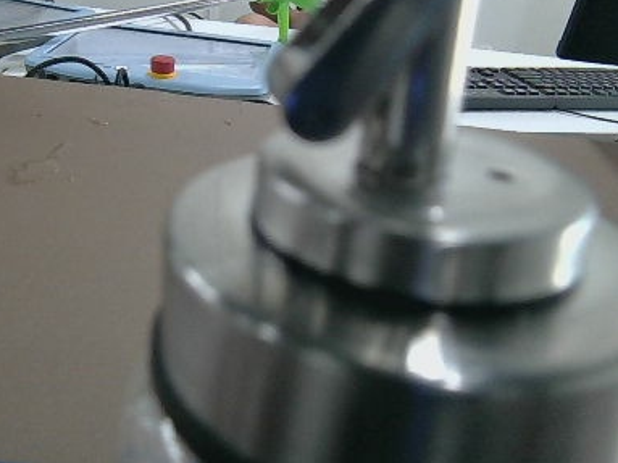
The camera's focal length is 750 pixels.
Depth to the surface at (25,307), please. Measure in inches. No need to be exact.
Answer: 13in
How far is the surface at (25,307) away from the surface at (365,134) (inches)? No need to be exact.
Answer: 8in
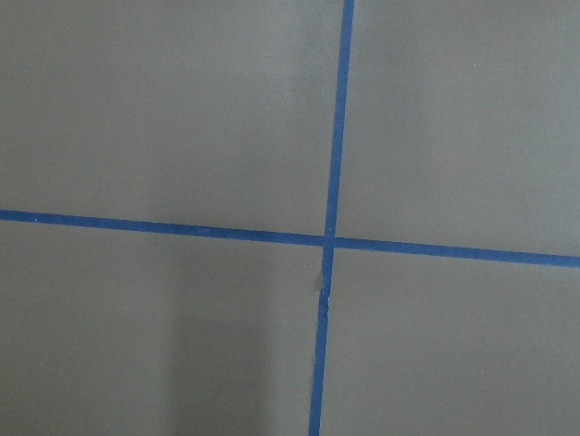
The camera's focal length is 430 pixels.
Depth to the surface at (104,118), please. Measure in inches. No need to be exact.
Answer: 17in
How far is the surface at (104,118) away from the surface at (408,267) (inches)? No need to be exact.
Answer: 13in
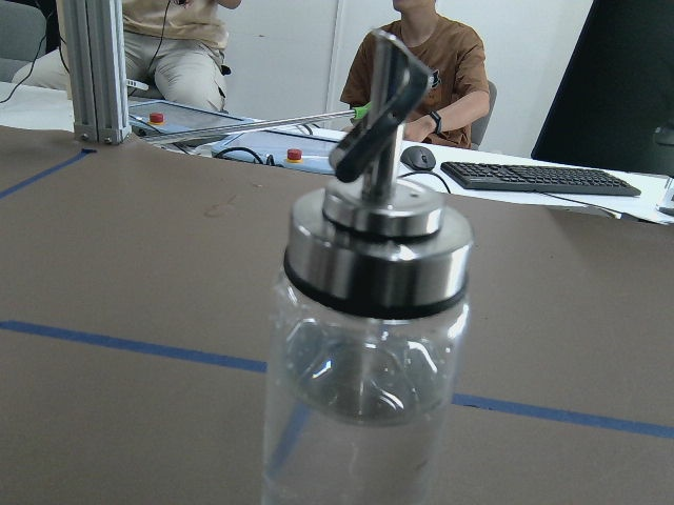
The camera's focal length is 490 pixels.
Depth to the surface at (107,139), please. Measure in inches. No need to be exact.
Answer: 25in
How far is the surface at (566,351) away from the surface at (299,21) (inches)? No need to be exact.
Answer: 90in
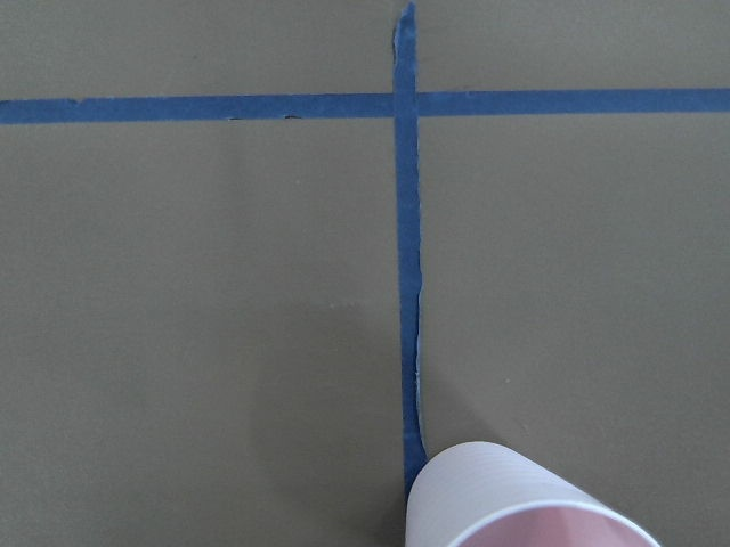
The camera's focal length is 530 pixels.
Depth to the surface at (500,49), please. Measure in inches. No need to be exact.
Answer: 9in
How far is the surface at (33,210) away from the surface at (510,108) (inches)? No need to be exact.
Answer: 8in
